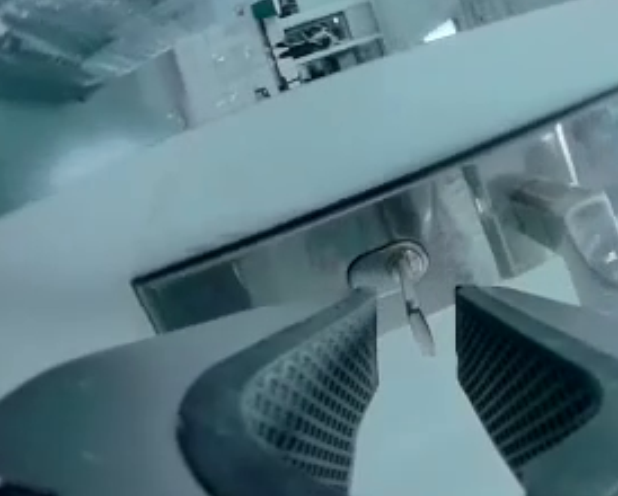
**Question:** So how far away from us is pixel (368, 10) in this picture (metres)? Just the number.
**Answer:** 3.735

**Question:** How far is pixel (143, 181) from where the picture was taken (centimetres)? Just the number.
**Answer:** 17.3

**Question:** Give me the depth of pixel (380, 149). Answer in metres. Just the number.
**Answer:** 0.150

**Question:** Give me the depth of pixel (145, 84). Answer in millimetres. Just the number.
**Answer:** 1671

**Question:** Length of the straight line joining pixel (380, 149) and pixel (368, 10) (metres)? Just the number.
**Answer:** 4.751

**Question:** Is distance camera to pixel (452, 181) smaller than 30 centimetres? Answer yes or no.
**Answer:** Yes

